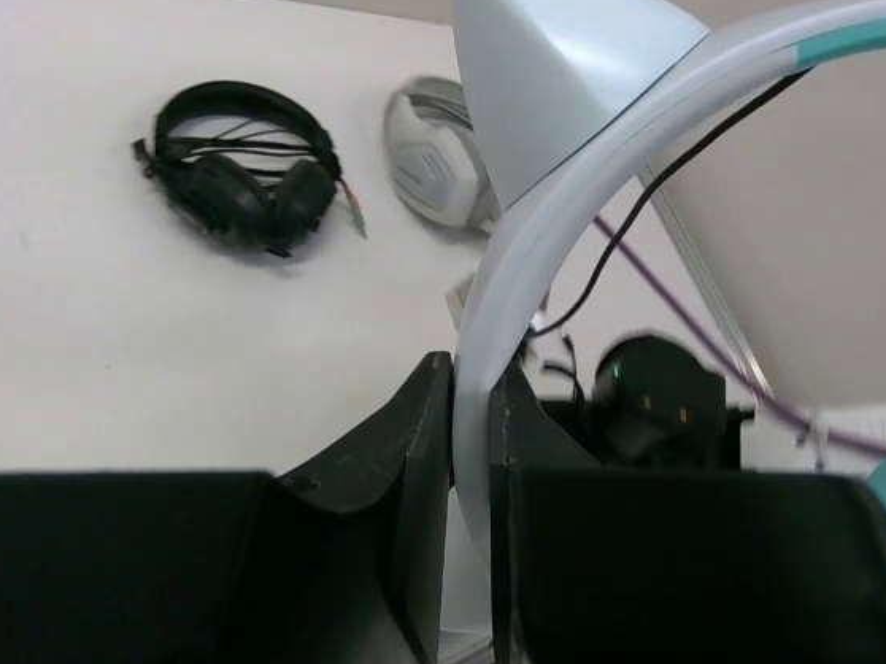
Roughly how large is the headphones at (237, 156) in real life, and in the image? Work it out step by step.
True size ~ 17.4 cm
Edges: (169, 103), (319, 220)
Apparent size = sqrt((319 - 169)**2 + (220 - 103)**2) = 190 px
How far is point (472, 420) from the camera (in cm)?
13.3
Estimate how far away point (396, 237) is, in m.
0.64
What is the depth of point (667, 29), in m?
0.12
